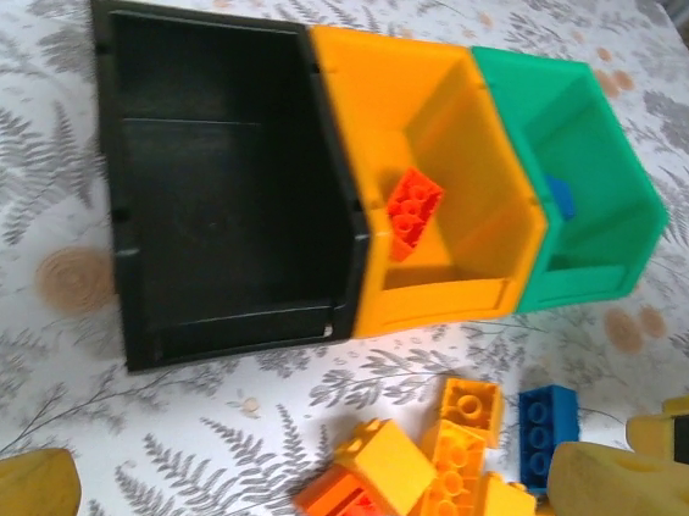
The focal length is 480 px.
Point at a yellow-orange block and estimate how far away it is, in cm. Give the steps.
Location: (379, 454)
Edge pixels: (366, 484), (411, 441)
Apparent size = sqrt((411 - 366)**2 + (484 - 441)**2) = 62 px
Actual size ~ 3.3 cm
Distance from the camera = focal length * actual size / apparent size = 480 * 3.3 / 62 = 25.5 cm
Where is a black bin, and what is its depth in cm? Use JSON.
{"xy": [242, 228], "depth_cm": 30.0}
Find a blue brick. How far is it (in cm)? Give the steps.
Location: (550, 408)
Edge pixels: (519, 440), (576, 439)
Apparent size = sqrt((576 - 519)**2 + (440 - 439)**2) = 57 px
Actual size ~ 3.5 cm
Distance from the camera = focal length * actual size / apparent size = 480 * 3.5 / 57 = 29.5 cm
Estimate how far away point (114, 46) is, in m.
0.249
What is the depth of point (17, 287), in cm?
24.5
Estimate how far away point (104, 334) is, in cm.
25.1
